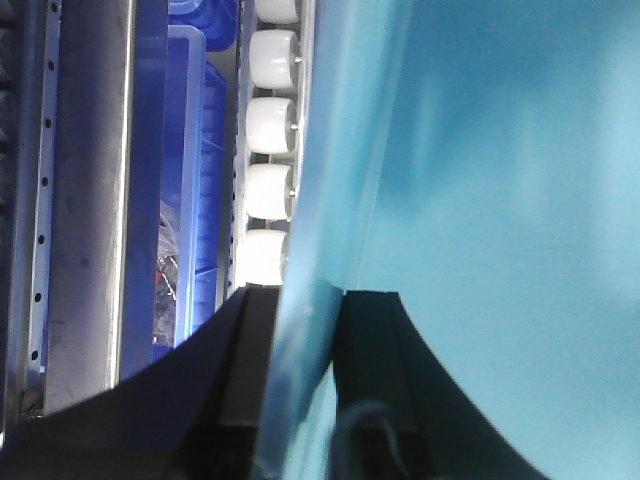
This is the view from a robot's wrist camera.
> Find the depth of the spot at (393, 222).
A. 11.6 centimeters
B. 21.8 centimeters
B. 21.8 centimeters
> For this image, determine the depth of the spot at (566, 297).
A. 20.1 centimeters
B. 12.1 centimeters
A. 20.1 centimeters
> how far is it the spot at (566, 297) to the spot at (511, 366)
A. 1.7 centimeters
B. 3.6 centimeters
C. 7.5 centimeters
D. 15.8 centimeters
B. 3.6 centimeters
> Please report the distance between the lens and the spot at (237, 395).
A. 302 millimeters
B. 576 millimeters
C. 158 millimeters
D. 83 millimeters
D. 83 millimeters
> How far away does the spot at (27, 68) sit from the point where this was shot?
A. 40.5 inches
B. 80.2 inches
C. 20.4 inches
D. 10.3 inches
D. 10.3 inches
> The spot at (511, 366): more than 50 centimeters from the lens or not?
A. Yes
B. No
B. No
